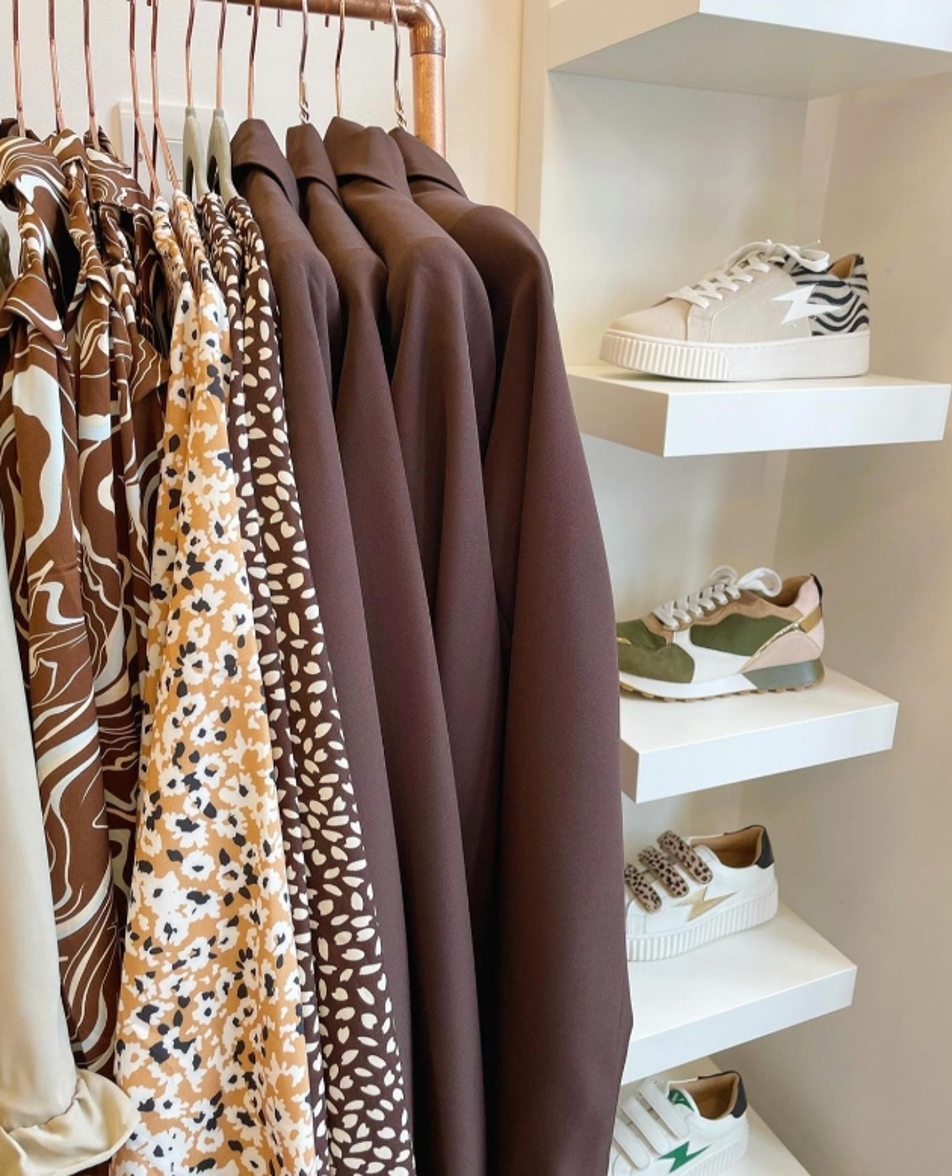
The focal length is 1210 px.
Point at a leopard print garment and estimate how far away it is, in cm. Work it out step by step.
Location: (204, 817)
Edge pixels: (182, 197), (219, 1172)
Apparent size = √((219 - 182)² + (1172 - 197)²) = 976 px
Actual size ≈ 62.1 cm
Distance from the camera = focal length × actual size / apparent size = 1210 × 62.1 / 976 = 77.0 cm
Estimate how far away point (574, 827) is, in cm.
86.6
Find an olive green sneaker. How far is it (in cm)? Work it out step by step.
Location: (727, 638)
Edge pixels: (618, 662), (822, 618)
Apparent size = √((822 - 618)² + (662 - 618)²) = 209 px
Actual size ≈ 23.2 cm
Distance from the camera = focal length × actual size / apparent size = 1210 × 23.2 / 209 = 134.3 cm
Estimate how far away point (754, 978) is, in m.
1.430
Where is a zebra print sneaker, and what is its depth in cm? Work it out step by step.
Location: (756, 319)
Edge pixels: (602, 346), (868, 301)
Apparent size = √((868 - 602)² + (346 - 301)²) = 270 px
Actual size ≈ 26.9 cm
Distance from the camera = focal length × actual size / apparent size = 1210 × 26.9 / 270 = 120.6 cm
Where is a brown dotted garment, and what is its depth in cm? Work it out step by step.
Location: (319, 780)
Edge pixels: (236, 206), (380, 1173)
Apparent size = √((380 - 236)² + (1173 - 206)²) = 978 px
Actual size ≈ 64.2 cm
Distance from the camera = focal length × actual size / apparent size = 1210 × 64.2 / 978 = 79.4 cm
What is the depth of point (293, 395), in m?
0.787
